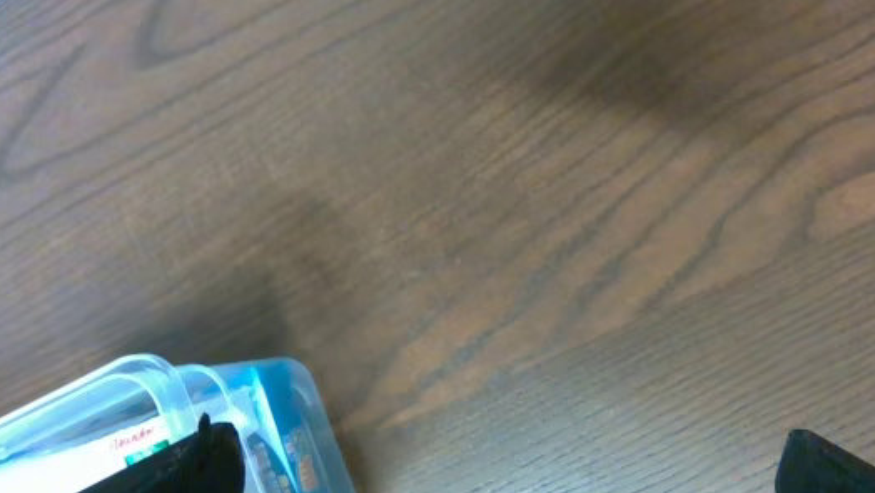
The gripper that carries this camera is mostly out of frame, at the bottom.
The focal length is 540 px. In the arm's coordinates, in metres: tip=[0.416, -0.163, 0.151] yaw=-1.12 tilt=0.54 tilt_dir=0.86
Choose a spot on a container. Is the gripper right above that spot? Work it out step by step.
Container: pixel (107, 421)
Spot straight below the gripper: (592, 368)
Error right in the image ≈ -0.191 m
Error up in the image ≈ -0.020 m
Image right, in the arm's axes = (cos(yaw), sin(yaw)) = (cos(-1.12), sin(-1.12)) = (0.436, -0.900)
Image up, in the arm's axes = (-sin(yaw), cos(yaw)) = (0.900, 0.436)
Move = error right * image right + error up * image up = -0.191 * (0.436, -0.900) + (-0.020) * (0.900, 0.436) = (-0.101, 0.163) m
Target = tip + move = (0.416, -0.163) + (-0.101, 0.163) = (0.315, 0.000) m
Length of the move = sqrt((-0.101)^2 + 0.163^2) = 0.192 m
Lined up (within 0.02 m)? 0.192 >= 0.02, so no
